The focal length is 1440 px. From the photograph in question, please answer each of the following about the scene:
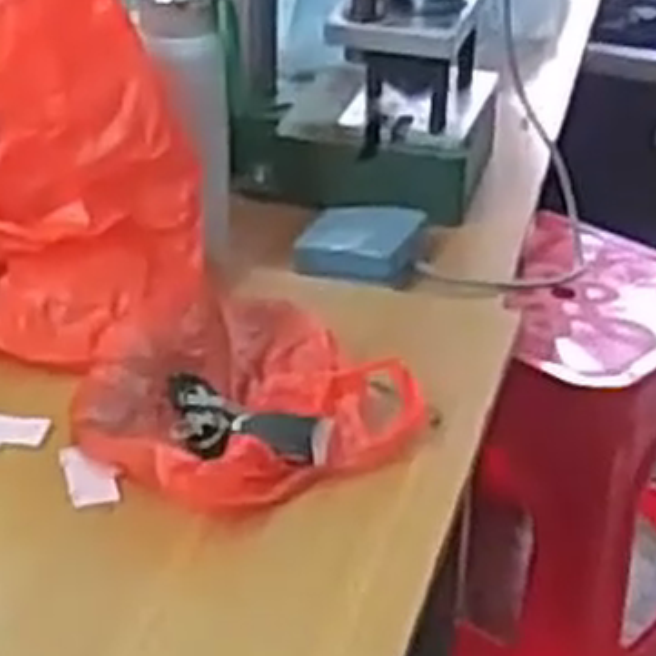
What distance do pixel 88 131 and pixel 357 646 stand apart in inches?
15.83

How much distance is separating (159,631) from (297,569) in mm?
83

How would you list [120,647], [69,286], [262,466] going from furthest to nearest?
[69,286] > [262,466] > [120,647]

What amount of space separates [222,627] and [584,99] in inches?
83.33

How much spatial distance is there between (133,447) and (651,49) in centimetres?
208.6

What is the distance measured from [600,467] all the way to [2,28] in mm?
858

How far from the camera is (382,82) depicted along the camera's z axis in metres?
1.226

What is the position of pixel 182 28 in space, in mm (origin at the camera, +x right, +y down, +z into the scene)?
(-100, -206, 976)

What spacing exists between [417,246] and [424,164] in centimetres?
9.3

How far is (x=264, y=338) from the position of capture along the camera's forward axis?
883mm

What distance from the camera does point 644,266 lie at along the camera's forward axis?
66.23 inches

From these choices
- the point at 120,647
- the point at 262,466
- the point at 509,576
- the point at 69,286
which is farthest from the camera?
the point at 509,576

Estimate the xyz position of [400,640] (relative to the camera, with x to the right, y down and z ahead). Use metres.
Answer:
(0.035, 0.152, 0.710)

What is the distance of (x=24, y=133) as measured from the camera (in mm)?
919

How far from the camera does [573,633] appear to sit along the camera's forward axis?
1551 millimetres

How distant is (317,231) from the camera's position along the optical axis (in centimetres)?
109.3

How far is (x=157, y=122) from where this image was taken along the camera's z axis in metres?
0.943

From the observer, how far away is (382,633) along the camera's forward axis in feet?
2.329

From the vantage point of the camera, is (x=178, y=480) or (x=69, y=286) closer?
(x=178, y=480)

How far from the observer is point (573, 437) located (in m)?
1.510

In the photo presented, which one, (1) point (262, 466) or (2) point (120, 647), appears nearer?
(2) point (120, 647)

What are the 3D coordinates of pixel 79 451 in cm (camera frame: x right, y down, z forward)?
(-14.3, 7.1, 82.0)

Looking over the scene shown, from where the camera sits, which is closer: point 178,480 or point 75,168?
point 178,480
